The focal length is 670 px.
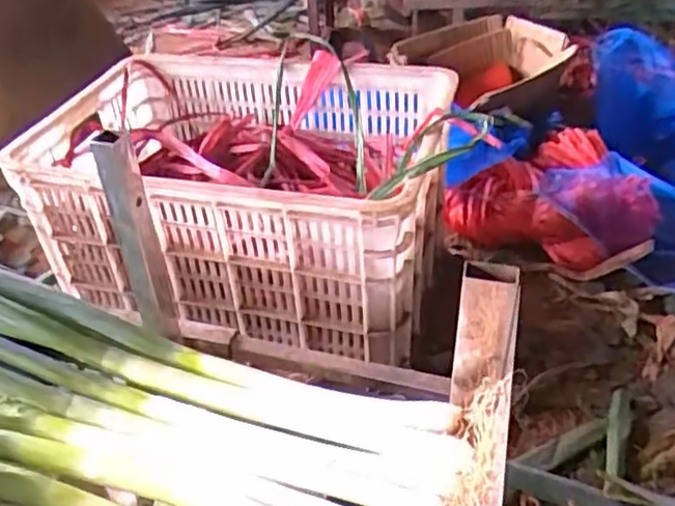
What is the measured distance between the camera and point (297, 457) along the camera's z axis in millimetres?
551

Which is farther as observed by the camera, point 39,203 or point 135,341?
point 39,203

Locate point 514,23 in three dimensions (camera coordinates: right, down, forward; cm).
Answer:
(35.6, -46.2, 136.0)

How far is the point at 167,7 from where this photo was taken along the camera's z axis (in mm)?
1635

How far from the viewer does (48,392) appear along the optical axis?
0.579 m

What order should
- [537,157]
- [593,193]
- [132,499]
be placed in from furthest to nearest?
[537,157], [593,193], [132,499]

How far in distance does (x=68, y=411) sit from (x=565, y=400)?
1.927 ft

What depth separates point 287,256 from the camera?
2.490ft

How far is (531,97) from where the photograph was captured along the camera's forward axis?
1.246m

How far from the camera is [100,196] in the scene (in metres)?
0.744

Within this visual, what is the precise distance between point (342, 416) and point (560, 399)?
379 millimetres

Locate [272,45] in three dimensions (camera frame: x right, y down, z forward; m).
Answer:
(-0.164, -0.522, 1.663)

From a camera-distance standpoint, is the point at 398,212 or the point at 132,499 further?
the point at 398,212

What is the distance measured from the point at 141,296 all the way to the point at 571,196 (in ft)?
2.230

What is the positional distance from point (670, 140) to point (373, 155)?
0.625 meters

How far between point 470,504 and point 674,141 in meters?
1.010

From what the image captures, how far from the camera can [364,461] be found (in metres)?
0.549

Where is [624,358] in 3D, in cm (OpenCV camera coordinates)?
(37.3, 13.7, 88.6)

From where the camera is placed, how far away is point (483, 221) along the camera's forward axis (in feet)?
3.486

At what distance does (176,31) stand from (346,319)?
1.244m

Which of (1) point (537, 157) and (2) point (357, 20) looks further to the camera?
(2) point (357, 20)

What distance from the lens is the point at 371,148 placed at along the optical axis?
963 mm

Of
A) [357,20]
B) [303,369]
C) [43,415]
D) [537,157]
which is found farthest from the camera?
[357,20]
